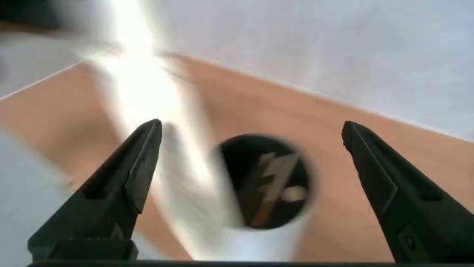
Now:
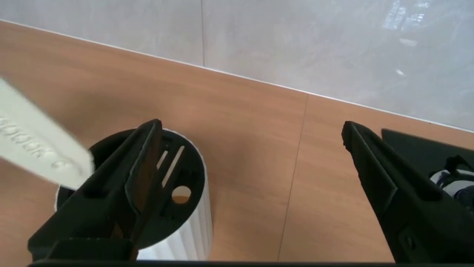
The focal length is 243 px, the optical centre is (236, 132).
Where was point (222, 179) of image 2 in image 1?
hidden
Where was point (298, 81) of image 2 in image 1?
[388, 104]
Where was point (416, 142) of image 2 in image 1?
out of view
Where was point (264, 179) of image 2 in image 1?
[347, 198]
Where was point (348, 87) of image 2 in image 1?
[449, 116]
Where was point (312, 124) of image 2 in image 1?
[402, 150]
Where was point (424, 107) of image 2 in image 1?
out of view
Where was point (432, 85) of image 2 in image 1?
out of view
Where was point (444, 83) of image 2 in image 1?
out of view
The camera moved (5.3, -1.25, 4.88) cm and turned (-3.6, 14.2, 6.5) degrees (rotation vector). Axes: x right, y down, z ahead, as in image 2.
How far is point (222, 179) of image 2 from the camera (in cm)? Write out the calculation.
Match in image 1: hidden, so can't triangulate
Estimated depth ~ 47.6 cm
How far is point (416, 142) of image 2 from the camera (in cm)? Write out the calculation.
Match in image 1: out of view, so can't triangulate
Estimated depth ~ 57.0 cm
